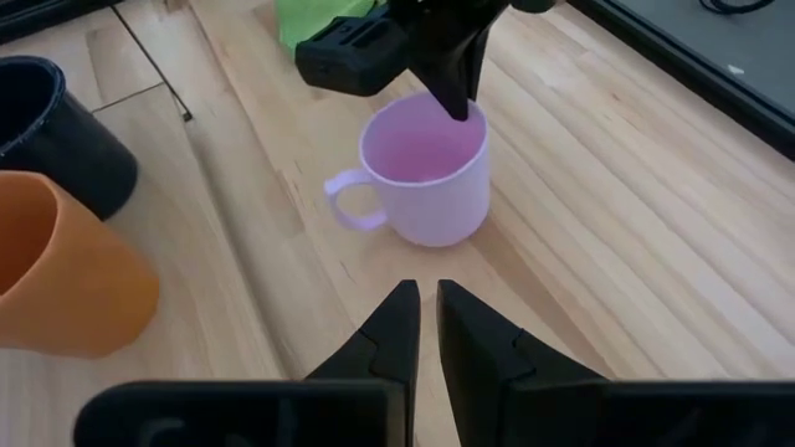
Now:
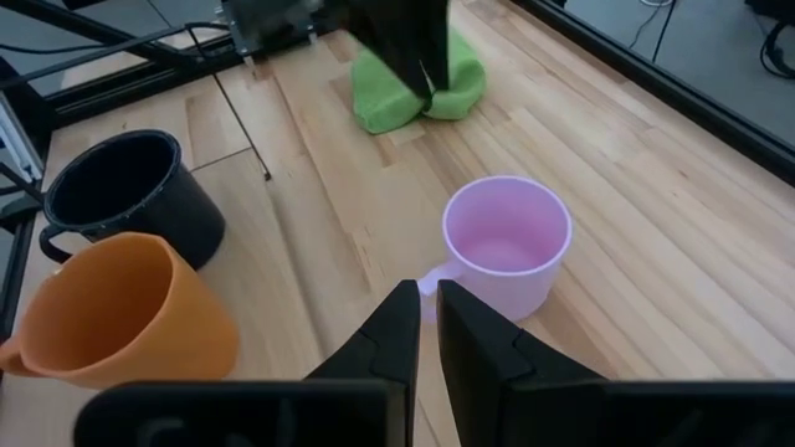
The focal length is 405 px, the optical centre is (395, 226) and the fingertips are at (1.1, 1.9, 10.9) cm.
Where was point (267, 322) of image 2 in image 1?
[190, 264]
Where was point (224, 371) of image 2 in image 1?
[146, 318]
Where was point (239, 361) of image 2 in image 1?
[161, 305]
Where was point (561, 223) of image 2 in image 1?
[478, 130]
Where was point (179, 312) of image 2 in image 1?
[70, 254]
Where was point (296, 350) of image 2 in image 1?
[222, 290]
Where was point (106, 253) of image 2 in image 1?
out of view
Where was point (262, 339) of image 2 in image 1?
[185, 282]
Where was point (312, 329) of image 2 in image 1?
[240, 270]
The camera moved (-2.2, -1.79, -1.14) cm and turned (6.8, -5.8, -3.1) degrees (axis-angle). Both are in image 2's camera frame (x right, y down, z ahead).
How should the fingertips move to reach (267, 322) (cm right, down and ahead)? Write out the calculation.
Same point in image 1: (190, 264)
Lens distortion: small
With the camera's turn undone = (190, 264) rotated by (-6.8, 5.8, 3.1) degrees = (233, 301)
Shift in x = 233 - 267 = -34 px
Pixels from centre = 233 - 395 = -162 px
Depth = (focal length * move right - pixels from centre * move ahead) / shift = (405 * (-2.2) - (-162) * (-1.14)) / (-34) = (-891 - 184.68) / (-34) = -1075.68 / (-34) = 31.6 cm
Right of the camera = (x - centre x) * depth / focal length = (267 - 395) * 31.6 / 405 = -10.0 cm
Down from the camera = (y - centre y) * depth / focal length = (322 - 226) * 31.6 / 405 = 7.5 cm
Offset = (right, down, depth) - fingertips = (-10.0, 7.5, 31.6) - (1.1, 1.9, 10.9) = (-11.1, 5.6, 20.7) cm
Between the fingers? no
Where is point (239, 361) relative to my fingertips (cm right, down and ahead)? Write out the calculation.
Same point in image 1: (161, 305)
Lens distortion: small
With the camera's turn undone = (161, 305) rotated by (-6.8, 5.8, 3.1) degrees = (202, 339)
Shift in x = 202 - 239 = -37 px
Pixels from centre = 202 - 395 = -193 px
Depth = (focal length * move right - pixels from centre * move ahead) / shift = (405 * (-2.2) - (-193) * (-1.14)) / (-37) = (-891 - 220.02) / (-37) = -1111.02 / (-37) = 30.0 cm
Right of the camera = (x - centre x) * depth / focal length = (239 - 395) * 30.0 / 405 = -11.6 cm
Down from the camera = (y - centre y) * depth / focal length = (361 - 226) * 30.0 / 405 = 10.0 cm
Offset = (right, down, depth) - fingertips = (-11.6, 10.0, 30.0) - (1.1, 1.9, 10.9) = (-12.7, 8.1, 19.1) cm
Between the fingers? no
